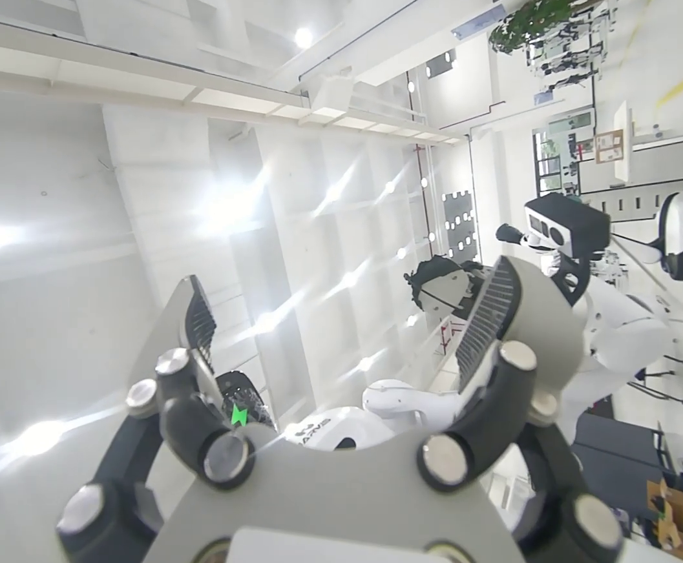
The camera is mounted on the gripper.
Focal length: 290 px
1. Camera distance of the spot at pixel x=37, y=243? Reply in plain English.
Roughly 246 cm from the viewpoint.
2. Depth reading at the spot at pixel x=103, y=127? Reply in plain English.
About 276 cm.
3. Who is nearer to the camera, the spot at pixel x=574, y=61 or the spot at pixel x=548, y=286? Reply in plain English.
The spot at pixel x=548, y=286, by the look of it.
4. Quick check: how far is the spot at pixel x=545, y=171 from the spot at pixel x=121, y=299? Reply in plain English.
The distance is about 754 cm.
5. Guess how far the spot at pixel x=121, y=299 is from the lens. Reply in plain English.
Looks like 302 cm.
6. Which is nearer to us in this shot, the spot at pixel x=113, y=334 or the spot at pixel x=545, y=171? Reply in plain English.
The spot at pixel x=113, y=334, it seems.
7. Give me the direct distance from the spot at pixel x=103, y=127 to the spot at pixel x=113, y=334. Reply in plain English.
I'd say 209 cm.
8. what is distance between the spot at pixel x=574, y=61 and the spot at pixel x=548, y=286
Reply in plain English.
725 cm or so.
